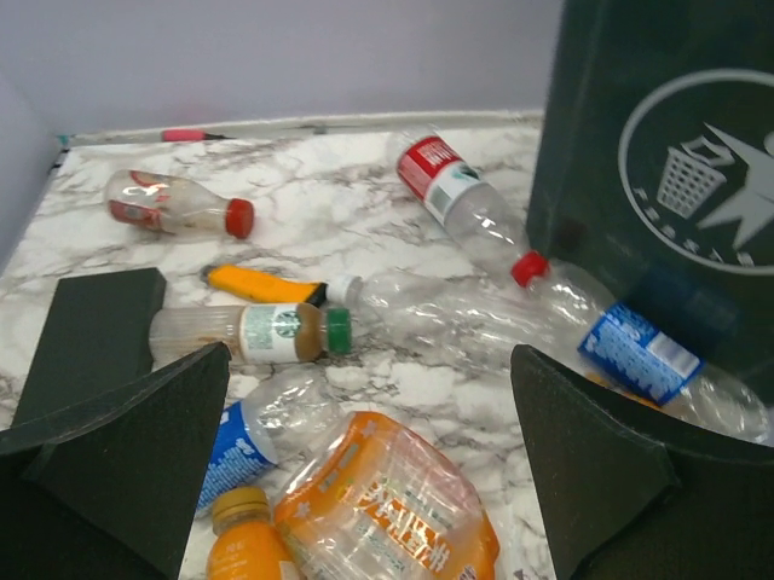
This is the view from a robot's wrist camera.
After mirroring the image left-to-right, would the orange bottle seen at (x=248, y=550) sit to the left or right of the crushed orange-labelled bottle seen at (x=380, y=496)?
Answer:
Right.
If I'm facing the camera, should I look to my left or right of the crushed orange-labelled bottle seen at (x=380, y=496) to find the orange bottle seen at (x=248, y=550)?
Answer:
Right.
